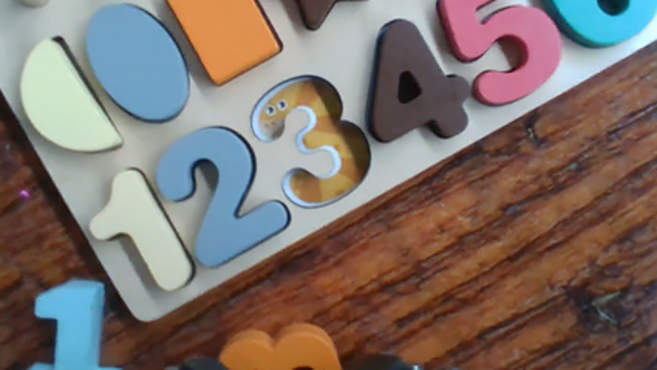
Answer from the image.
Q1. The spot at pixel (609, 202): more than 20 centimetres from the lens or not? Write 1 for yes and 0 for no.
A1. 1

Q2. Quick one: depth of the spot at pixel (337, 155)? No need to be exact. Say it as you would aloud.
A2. Twenty-six centimetres

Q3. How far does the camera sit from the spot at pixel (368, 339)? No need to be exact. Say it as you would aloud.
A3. Twenty-seven centimetres

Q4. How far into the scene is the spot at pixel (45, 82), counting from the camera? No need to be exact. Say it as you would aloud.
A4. Twenty-four centimetres

